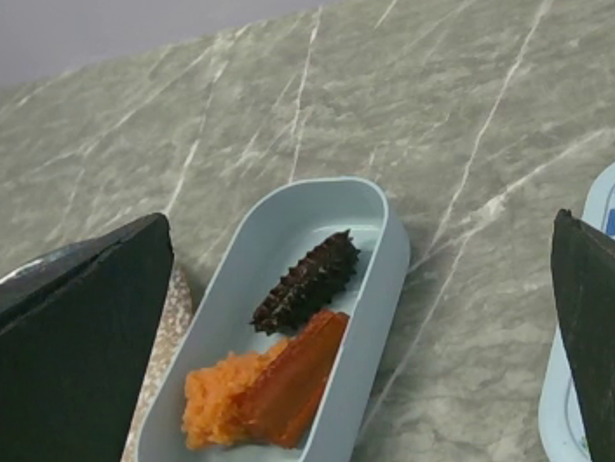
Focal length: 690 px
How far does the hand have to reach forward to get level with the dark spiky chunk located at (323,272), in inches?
4.3 inches

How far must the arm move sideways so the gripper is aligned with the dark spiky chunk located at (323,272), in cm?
2.8 centimeters to the left

